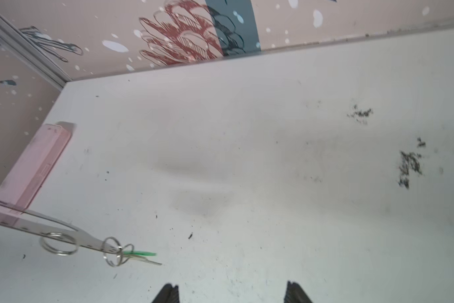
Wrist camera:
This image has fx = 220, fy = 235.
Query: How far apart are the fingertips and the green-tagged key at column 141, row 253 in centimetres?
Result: 29.9 centimeters
